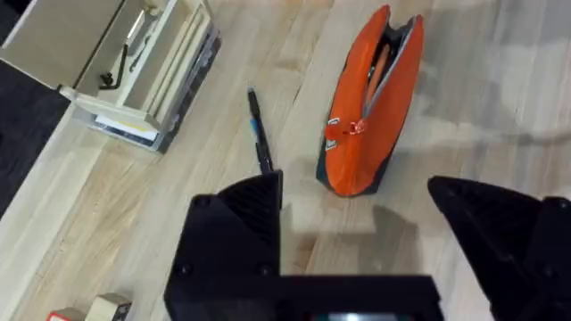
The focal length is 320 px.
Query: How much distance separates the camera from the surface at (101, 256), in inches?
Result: The surface at (101, 256) sits about 16.0 inches away.
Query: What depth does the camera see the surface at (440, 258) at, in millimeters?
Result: About 368 millimeters from the camera.
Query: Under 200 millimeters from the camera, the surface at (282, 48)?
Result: No
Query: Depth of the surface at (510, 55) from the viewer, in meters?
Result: Somewhere near 0.436 meters.
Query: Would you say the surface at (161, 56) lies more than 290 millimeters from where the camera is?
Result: Yes
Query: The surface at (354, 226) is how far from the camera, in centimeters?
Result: 38.7 centimeters, roughly.
